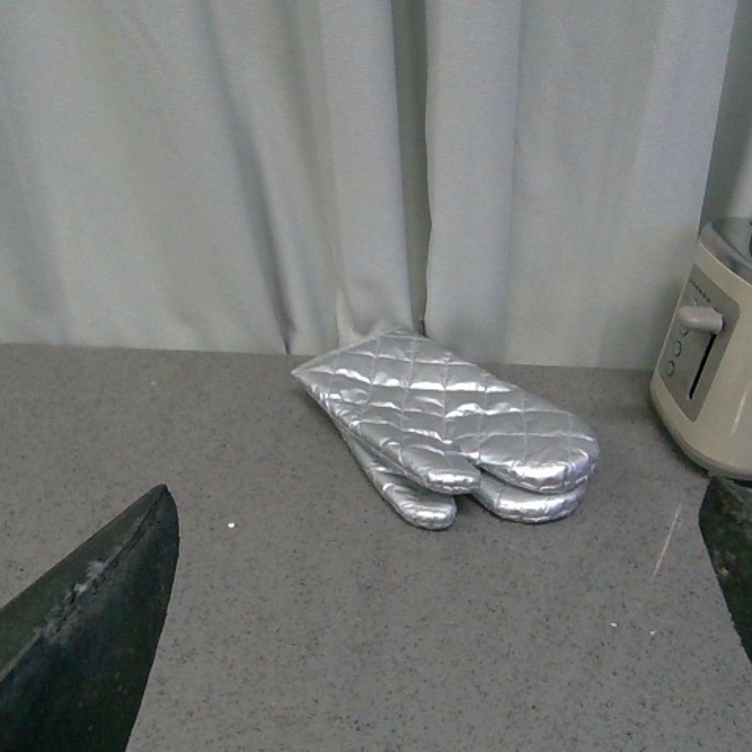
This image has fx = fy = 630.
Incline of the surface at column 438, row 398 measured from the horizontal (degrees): 8
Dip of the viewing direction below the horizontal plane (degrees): 31
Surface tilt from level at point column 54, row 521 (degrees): 0
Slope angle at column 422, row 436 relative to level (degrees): 14
